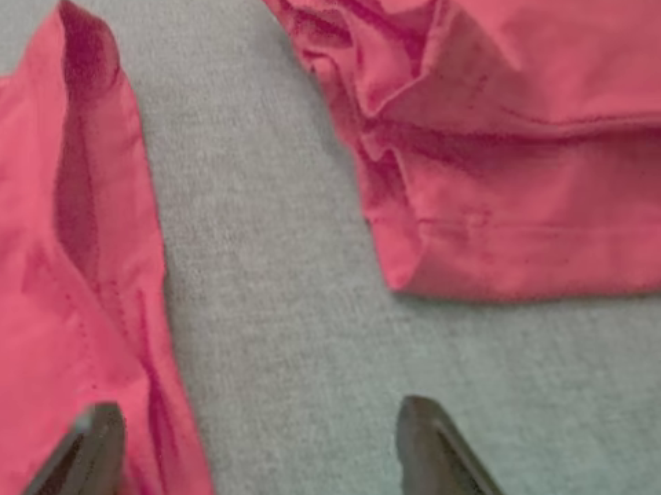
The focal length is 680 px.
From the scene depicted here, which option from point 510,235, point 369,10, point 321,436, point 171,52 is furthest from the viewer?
point 171,52

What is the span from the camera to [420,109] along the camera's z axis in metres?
0.156

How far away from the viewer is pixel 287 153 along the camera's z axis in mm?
188

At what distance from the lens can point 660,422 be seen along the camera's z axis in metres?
0.134

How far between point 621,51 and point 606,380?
7.8 centimetres

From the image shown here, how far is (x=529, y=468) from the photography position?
12.5cm

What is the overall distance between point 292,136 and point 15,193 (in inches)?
2.94

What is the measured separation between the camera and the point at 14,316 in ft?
0.451

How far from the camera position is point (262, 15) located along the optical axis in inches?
9.97

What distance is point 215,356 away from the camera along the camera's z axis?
0.137m

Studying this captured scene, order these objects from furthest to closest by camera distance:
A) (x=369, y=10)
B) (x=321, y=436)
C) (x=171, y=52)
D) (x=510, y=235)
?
1. (x=171, y=52)
2. (x=369, y=10)
3. (x=510, y=235)
4. (x=321, y=436)

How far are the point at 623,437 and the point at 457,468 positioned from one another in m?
0.058

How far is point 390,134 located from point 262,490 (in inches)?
3.48

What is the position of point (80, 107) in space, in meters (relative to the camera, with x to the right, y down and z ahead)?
(-0.068, -0.038, 0.187)

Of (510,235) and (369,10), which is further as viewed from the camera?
(369,10)

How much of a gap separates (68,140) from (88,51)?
0.134 ft

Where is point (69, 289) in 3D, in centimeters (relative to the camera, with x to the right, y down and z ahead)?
(-5.3, 0.8, 13.3)

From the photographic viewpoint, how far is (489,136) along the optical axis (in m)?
0.164

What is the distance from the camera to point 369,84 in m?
0.162

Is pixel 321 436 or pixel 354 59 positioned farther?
pixel 354 59

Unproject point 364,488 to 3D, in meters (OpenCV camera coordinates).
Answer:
(0.006, 0.043, 0.118)
